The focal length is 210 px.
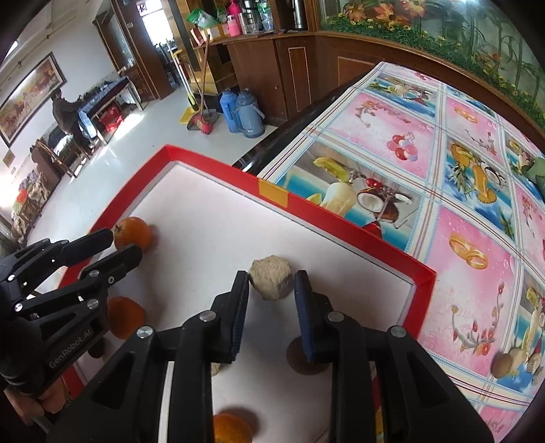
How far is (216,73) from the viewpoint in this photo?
1470 mm

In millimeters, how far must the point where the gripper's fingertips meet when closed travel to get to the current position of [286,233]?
39

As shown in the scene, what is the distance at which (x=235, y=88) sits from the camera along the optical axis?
4.674ft

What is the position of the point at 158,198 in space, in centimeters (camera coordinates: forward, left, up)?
(18.7, 11.1, 2.6)

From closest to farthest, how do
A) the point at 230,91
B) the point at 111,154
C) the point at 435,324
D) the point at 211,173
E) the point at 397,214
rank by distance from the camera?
the point at 435,324 < the point at 397,214 < the point at 211,173 < the point at 230,91 < the point at 111,154

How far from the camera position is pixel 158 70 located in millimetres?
2307

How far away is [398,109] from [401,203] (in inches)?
6.95

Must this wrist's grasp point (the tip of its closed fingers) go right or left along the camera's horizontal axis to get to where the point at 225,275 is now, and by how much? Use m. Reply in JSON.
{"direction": "left", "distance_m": 0.032}

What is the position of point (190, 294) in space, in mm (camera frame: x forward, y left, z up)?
(137, 57, -50)

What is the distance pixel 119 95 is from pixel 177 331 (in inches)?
172.55

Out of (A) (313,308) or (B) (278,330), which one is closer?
(A) (313,308)

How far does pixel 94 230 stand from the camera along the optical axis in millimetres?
152

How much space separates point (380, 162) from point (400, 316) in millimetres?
147

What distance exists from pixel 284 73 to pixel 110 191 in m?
1.828

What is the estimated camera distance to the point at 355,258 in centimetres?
13.5

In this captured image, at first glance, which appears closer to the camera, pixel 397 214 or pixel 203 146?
pixel 397 214

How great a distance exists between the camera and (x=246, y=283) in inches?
4.27

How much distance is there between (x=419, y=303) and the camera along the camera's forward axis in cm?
9.9

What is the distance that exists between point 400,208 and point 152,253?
0.218 m

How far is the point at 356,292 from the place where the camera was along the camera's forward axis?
4.90 inches

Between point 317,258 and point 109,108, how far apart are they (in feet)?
13.900

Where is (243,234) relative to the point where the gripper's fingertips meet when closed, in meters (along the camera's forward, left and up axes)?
(0.026, 0.021, 0.029)

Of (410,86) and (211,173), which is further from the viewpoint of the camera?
(410,86)

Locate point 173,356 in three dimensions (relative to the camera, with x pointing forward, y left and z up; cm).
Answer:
(6.1, 3.6, -4.9)

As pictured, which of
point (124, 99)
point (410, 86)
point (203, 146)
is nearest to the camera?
point (410, 86)

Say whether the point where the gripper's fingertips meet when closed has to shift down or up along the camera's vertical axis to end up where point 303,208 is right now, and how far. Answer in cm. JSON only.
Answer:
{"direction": "up", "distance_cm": 4.7}

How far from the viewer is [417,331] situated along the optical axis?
3.33 inches
